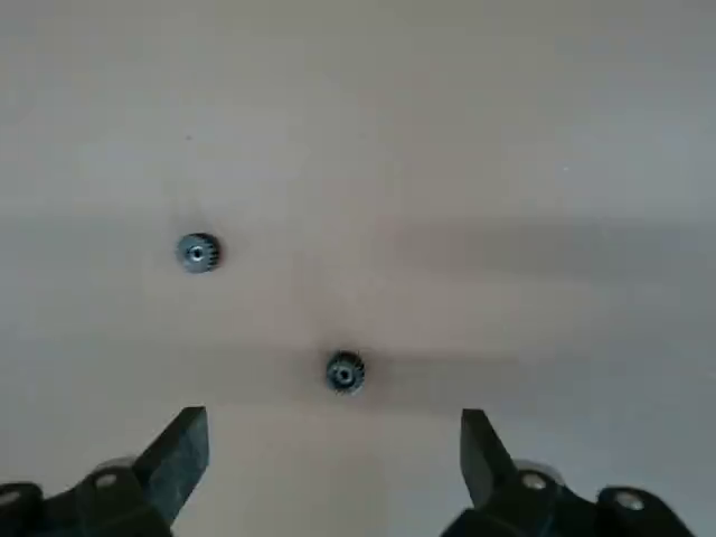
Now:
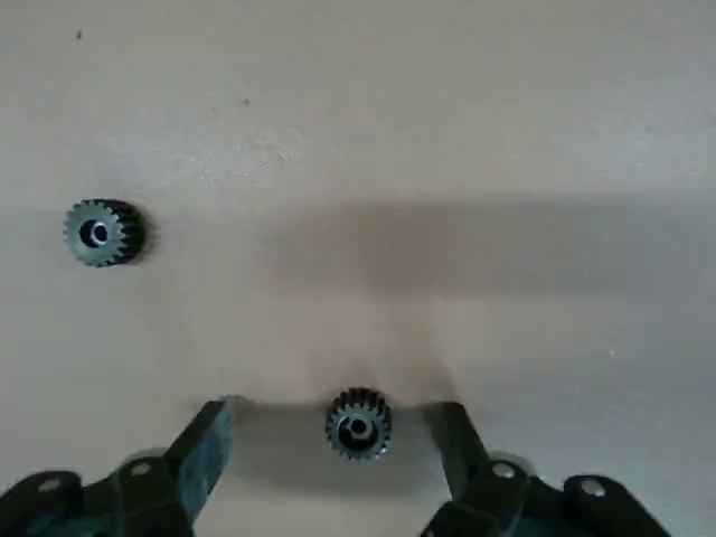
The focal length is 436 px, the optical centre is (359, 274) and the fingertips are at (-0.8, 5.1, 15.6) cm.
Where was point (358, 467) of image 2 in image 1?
[342, 399]
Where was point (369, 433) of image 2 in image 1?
[351, 378]
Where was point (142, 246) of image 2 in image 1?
[220, 261]
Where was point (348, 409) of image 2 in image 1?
[338, 364]
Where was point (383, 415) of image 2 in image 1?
[359, 367]
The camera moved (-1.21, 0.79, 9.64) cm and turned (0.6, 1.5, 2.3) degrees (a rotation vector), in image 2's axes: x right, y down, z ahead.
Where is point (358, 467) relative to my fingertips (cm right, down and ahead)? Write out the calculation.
Same point in image 1: (342, 399)
Lens distortion: small
With the camera's turn undone = (342, 399) rotated by (-0.6, -1.5, -2.3) degrees = (336, 405)
Disparity in y = 405 - 467 = -62 px
Pixels from centre = 405 - 274 = 131 px
Depth = (focal length * move down - pixels from centre * move ahead) / disparity = (436 * 0.79 - 131 * 9.64) / (-62) = (344.44 - 1262.84) / (-62) = -918.4 / (-62) = 14.8 cm
Right of the camera = (x - centre x) * depth / focal length = (358 - 359) * 14.8 / 436 = 0.0 cm
Down from the camera = (y - centre y) * depth / focal length = (467 - 274) * 14.8 / 436 = 6.6 cm
Offset = (right, down, depth) - fingertips = (0.0, 6.6, 14.8) - (-0.8, 5.1, 15.6) = (0.8, 1.5, -0.8) cm
Is that point where the fingertips would close? maybe
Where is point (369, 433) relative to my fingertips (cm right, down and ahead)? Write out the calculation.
Same point in image 1: (351, 378)
Lens distortion: small
With the camera's turn undone = (351, 378) rotated by (-0.6, -1.5, -2.3) degrees = (344, 383)
Disparity in y = 383 - 433 = -50 px
Pixels from centre = 383 - 274 = 109 px
Depth = (focal length * move down - pixels from centre * move ahead) / disparity = (436 * 0.79 - 109 * 9.64) / (-50) = (344.44 - 1050.76) / (-50) = -706.32 / (-50) = 14.1 cm
Right of the camera = (x - centre x) * depth / focal length = (369 - 359) * 14.1 / 436 = 0.3 cm
Down from the camera = (y - centre y) * depth / focal length = (433 - 274) * 14.1 / 436 = 5.1 cm
Offset = (right, down, depth) - fingertips = (0.3, 5.1, 14.1) - (-0.8, 5.1, 15.6) = (1.1, 0.0, -1.5) cm
Is that point where the fingertips would close? yes
